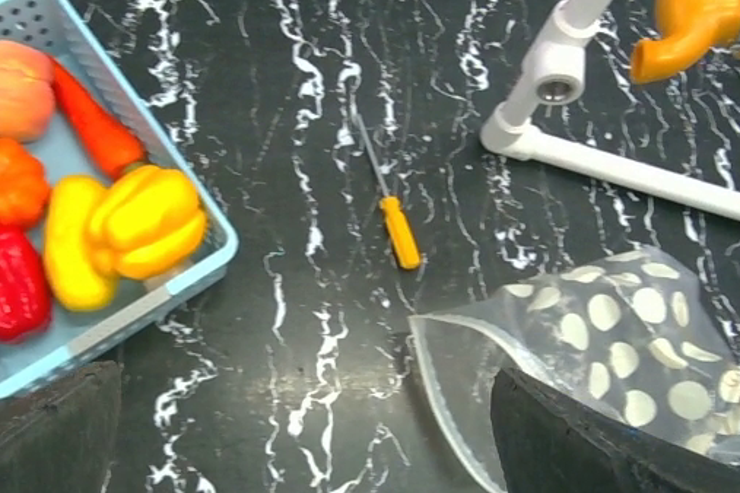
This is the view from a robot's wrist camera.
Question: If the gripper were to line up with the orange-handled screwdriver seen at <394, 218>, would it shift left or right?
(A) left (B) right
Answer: B

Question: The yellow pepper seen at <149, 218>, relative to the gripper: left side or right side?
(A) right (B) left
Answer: B

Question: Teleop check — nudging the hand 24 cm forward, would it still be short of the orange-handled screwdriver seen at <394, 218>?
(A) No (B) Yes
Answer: B

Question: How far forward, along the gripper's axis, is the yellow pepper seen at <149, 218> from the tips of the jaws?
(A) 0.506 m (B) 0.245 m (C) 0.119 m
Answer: B

